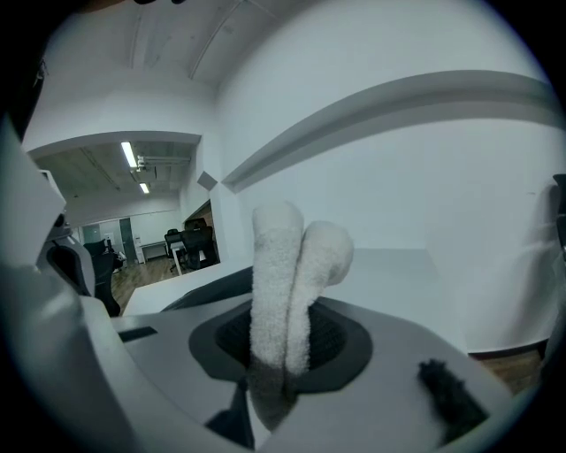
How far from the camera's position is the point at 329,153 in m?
0.687

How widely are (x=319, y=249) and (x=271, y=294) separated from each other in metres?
0.043

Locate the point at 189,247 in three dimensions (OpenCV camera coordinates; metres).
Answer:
(-1.473, 0.315, 1.802)

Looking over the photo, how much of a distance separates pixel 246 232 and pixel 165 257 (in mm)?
5498

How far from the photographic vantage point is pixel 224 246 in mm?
1551

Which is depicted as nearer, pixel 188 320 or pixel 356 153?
pixel 188 320

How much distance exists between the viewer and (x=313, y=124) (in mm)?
639

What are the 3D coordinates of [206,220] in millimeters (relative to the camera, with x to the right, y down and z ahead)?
(-1702, -135, 2657)

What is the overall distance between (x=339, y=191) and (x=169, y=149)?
4099 millimetres

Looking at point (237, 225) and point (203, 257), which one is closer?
point (237, 225)

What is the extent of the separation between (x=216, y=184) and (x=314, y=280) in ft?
5.590

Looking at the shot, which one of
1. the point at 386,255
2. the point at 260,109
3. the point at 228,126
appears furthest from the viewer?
the point at 228,126

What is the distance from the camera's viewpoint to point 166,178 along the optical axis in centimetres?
369.6

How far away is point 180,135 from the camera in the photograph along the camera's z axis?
3.890ft

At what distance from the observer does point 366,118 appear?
50.0 cm

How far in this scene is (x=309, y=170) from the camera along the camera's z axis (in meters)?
0.803

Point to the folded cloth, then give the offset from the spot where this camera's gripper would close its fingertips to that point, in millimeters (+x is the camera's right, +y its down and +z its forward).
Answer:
[280, 292], offset (5, -17, -38)

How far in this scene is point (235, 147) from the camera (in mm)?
1094
